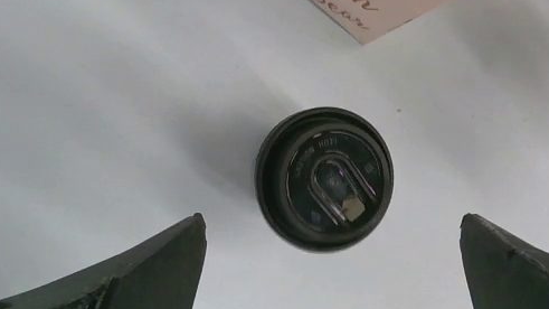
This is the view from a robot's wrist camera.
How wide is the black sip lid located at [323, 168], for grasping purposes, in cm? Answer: Edge to edge, the black sip lid located at [323, 168] spans 8.3 cm.
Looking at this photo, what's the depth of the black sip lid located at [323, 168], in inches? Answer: From the viewpoint of this photo, the black sip lid located at [323, 168] is 10.1 in away.
